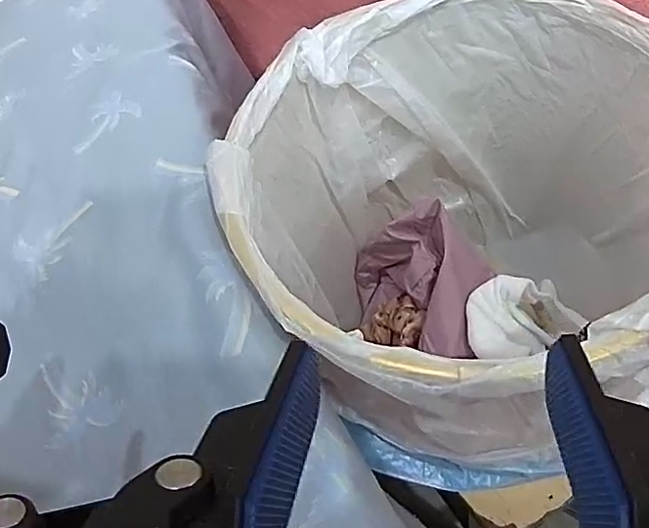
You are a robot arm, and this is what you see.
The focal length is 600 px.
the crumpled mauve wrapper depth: 36 cm
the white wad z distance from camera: 34 cm
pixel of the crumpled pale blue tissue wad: No crumpled pale blue tissue wad in this image
